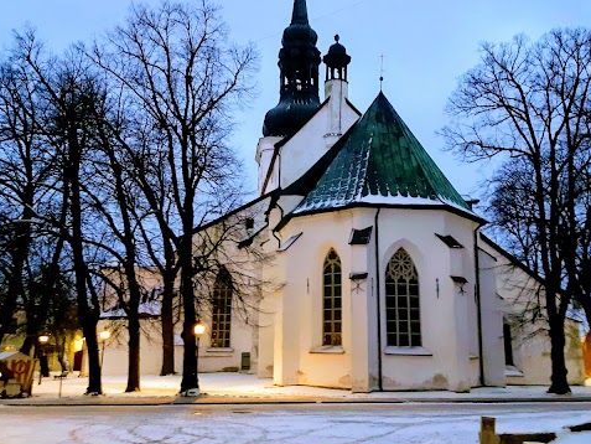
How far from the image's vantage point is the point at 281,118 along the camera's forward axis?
4115 cm

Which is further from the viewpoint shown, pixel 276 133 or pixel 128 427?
pixel 276 133

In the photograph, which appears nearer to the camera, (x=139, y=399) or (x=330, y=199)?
(x=139, y=399)

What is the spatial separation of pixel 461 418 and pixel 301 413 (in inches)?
134

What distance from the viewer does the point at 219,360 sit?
33147mm

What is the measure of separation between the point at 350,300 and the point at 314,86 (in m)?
23.3

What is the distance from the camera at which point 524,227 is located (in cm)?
2693

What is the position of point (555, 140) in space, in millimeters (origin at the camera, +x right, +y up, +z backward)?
(8886, 2771, -21351)

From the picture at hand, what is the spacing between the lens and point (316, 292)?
22.6 metres

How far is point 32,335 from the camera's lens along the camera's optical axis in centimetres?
2295

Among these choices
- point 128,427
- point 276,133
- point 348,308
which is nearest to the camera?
point 128,427

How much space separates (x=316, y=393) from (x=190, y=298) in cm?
484

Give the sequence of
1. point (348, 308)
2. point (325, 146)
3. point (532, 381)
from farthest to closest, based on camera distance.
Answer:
point (325, 146)
point (532, 381)
point (348, 308)

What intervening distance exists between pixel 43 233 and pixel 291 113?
2272 cm

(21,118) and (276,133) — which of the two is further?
(276,133)

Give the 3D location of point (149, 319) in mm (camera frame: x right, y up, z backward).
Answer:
(-7904, -5248, -34847)

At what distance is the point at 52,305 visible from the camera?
2669cm

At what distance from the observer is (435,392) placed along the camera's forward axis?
20.1 metres

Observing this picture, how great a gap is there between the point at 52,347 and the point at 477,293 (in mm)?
26718

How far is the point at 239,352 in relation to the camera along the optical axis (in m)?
33.2

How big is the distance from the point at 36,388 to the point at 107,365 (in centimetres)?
850

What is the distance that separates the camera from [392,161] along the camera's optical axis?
23.4 meters

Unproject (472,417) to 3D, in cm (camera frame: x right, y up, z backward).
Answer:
(357, -393, -1286)
